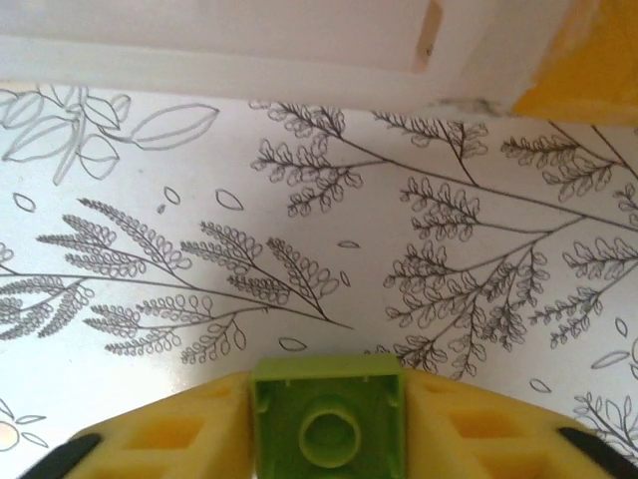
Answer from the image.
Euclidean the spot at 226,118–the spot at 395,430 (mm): 77
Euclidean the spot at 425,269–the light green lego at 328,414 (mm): 39
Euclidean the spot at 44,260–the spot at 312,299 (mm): 64
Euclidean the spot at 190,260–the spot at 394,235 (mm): 48
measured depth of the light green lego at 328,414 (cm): 8
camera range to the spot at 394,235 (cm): 9
